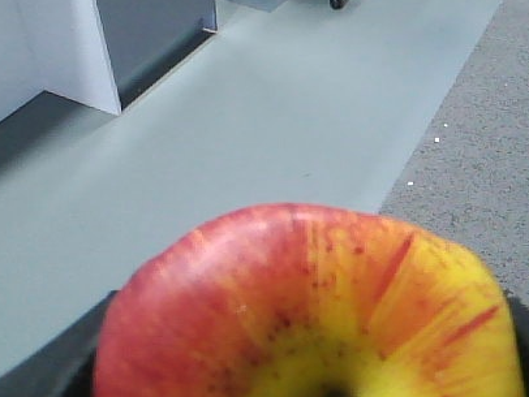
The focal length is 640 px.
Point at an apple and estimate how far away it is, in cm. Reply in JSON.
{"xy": [309, 357], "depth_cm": 9.1}
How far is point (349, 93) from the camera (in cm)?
227.6
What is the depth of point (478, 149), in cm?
75.6
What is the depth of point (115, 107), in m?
2.132
